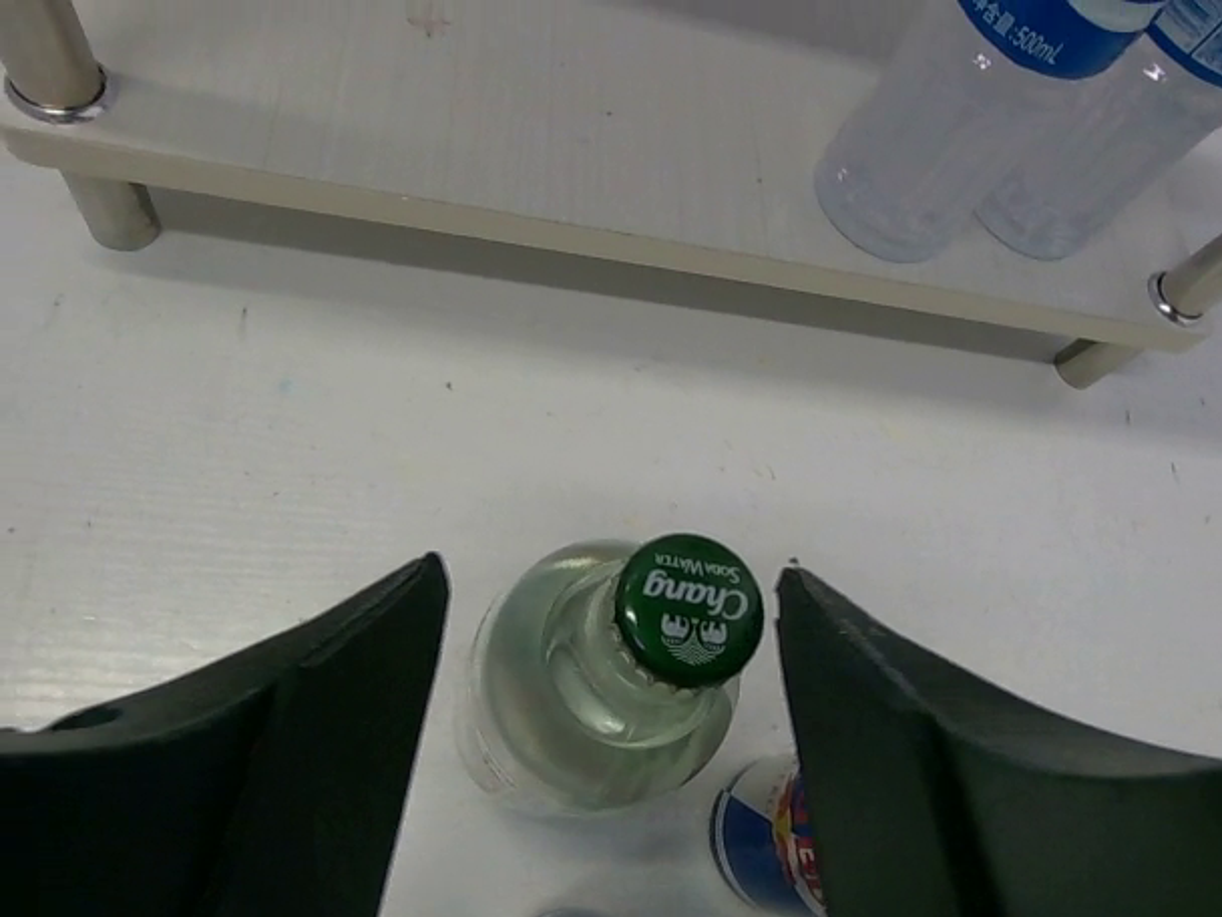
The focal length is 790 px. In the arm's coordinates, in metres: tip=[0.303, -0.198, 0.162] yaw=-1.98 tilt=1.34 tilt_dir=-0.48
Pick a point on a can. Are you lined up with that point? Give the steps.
Can: at (760, 829)
Going straight down, the gripper lands at: (609, 581)
Gap right in the image: about 0.077 m
Gap up in the image: about -0.040 m
Image right, in the arm's axes = (cos(yaw), sin(yaw)) = (cos(-1.98), sin(-1.98)) = (-0.398, -0.917)
Image up, in the arm's axes = (-sin(yaw), cos(yaw)) = (0.917, -0.398)
Move = gap right * image right + gap up * image up = 0.077 * (-0.398, -0.917) + (-0.040) * (0.917, -0.398) = (-0.067, -0.055) m
Target = tip + move = (0.303, -0.198) + (-0.067, -0.055) = (0.236, -0.253) m
Distance to move = sqrt((-0.067)^2 + (-0.055)^2) = 0.087 m
Lined up (within 0.02 m)? 0.087 >= 0.02, so no
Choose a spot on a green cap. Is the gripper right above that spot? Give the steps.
Green cap: at (690, 604)
Going straight down, the gripper lands at: (609, 581)
Gap right in the image: about 0.010 m
Gap up in the image: about -0.009 m
Image right, in the arm's axes = (cos(yaw), sin(yaw)) = (cos(-1.98), sin(-1.98)) = (-0.398, -0.917)
Image up, in the arm's axes = (-sin(yaw), cos(yaw)) = (0.917, -0.398)
Move = gap right * image right + gap up * image up = 0.010 * (-0.398, -0.917) + (-0.009) * (0.917, -0.398) = (-0.012, -0.006) m
Target = tip + move = (0.303, -0.198) + (-0.012, -0.006) = (0.291, -0.204) m
Distance to move = sqrt((-0.012)^2 + (-0.006)^2) = 0.013 m
Lined up (within 0.02 m)? 0.013 < 0.02, so yes
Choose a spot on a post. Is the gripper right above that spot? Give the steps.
Post: at (55, 81)
Going straight down, the gripper lands at: (609, 581)
Gap right in the image: about -0.166 m
Gap up in the image: about 0.169 m
Image right, in the arm's axes = (cos(yaw), sin(yaw)) = (cos(-1.98), sin(-1.98)) = (-0.398, -0.917)
Image up, in the arm's axes = (-sin(yaw), cos(yaw)) = (0.917, -0.398)
Move = gap right * image right + gap up * image up = -0.166 * (-0.398, -0.917) + 0.169 * (0.917, -0.398) = (0.221, 0.085) m
Target = tip + move = (0.303, -0.198) + (0.221, 0.085) = (0.524, -0.113) m
Distance to move = sqrt(0.221^2 + 0.085^2) = 0.237 m
Lined up (within 0.02 m)? 0.237 >= 0.02, so no
